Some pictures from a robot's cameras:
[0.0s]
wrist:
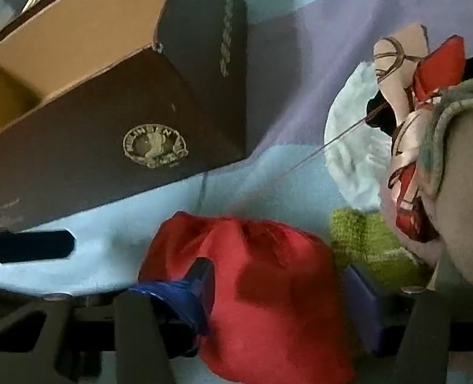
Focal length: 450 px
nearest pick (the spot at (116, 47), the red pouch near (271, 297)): red pouch near (271, 297)
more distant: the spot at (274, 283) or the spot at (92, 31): spot at (92, 31)
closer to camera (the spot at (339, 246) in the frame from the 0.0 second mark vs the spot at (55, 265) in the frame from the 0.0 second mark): spot at (339, 246) in the frame from the 0.0 second mark
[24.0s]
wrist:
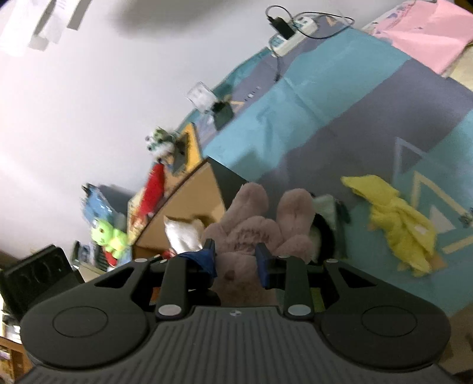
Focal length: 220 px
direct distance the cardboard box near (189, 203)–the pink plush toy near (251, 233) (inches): 12.3
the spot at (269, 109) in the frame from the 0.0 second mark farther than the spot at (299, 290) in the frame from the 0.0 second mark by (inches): 5.5
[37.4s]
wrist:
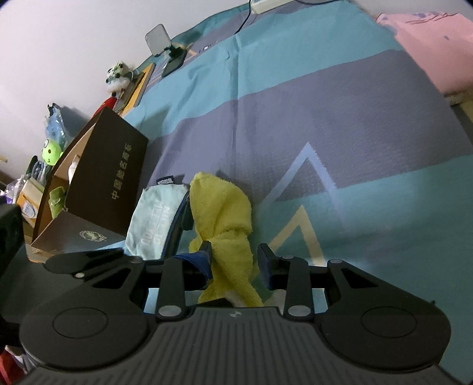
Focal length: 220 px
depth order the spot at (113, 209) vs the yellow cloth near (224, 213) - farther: spot at (113, 209)
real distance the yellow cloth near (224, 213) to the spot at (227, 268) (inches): 1.9
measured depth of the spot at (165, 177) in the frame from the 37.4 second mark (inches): 10.5
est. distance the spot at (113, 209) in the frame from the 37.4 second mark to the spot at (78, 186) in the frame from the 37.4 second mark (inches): 2.4
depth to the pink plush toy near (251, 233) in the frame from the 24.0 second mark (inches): 6.8
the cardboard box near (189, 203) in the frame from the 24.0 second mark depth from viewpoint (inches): 18.2
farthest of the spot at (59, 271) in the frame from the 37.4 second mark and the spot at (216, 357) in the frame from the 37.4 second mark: spot at (59, 271) in the frame from the 37.4 second mark
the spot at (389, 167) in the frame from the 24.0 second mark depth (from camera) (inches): 10.0
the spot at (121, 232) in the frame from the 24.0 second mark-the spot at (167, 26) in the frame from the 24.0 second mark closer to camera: spot at (167, 26) in the frame from the 24.0 second mark
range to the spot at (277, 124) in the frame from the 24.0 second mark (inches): 17.7
